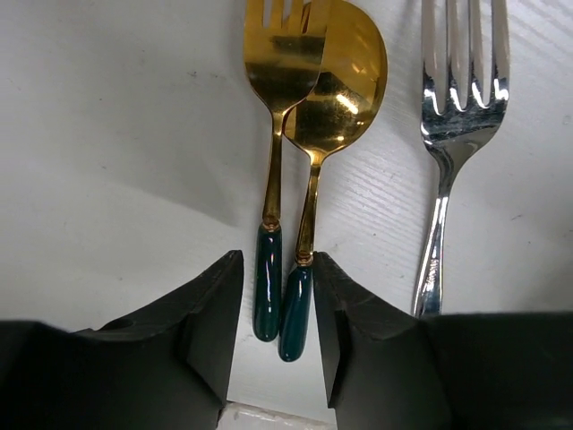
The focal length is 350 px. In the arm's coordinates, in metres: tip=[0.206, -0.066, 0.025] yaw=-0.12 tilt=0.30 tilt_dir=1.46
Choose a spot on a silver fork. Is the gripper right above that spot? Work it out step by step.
Silver fork: pixel (457, 130)
Spot straight below the gripper: (275, 251)
Gap right in the image: about 0.064 m
Gap up in the image: about 0.056 m
Image right, in the arm's axes = (cos(yaw), sin(yaw)) = (cos(-0.12), sin(-0.12)) = (0.993, -0.120)
Image up, in the arm's axes = (-sin(yaw), cos(yaw)) = (0.120, 0.993)
Move = gap right * image right + gap up * image up = 0.064 * (0.993, -0.120) + 0.056 * (0.120, 0.993) = (0.070, 0.048) m
Goal = tip + move = (0.206, -0.066) + (0.070, 0.048) = (0.276, -0.018) m
Distance to move = sqrt(0.070^2 + 0.048^2) = 0.085 m
Lined up (within 0.02 m)? 0.085 >= 0.02, so no
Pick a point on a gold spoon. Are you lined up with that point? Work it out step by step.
Gold spoon: pixel (337, 112)
Spot straight below the gripper: (275, 251)
Gap right in the image: about 0.022 m
Gap up in the image: about 0.061 m
Image right, in the arm's axes = (cos(yaw), sin(yaw)) = (cos(-0.12), sin(-0.12)) = (0.993, -0.120)
Image up, in the arm's axes = (-sin(yaw), cos(yaw)) = (0.120, 0.993)
Move = gap right * image right + gap up * image up = 0.022 * (0.993, -0.120) + 0.061 * (0.120, 0.993) = (0.029, 0.058) m
Goal = tip + move = (0.206, -0.066) + (0.029, 0.058) = (0.235, -0.008) m
Distance to move = sqrt(0.029^2 + 0.058^2) = 0.065 m
Lined up (within 0.02 m)? 0.065 >= 0.02, so no
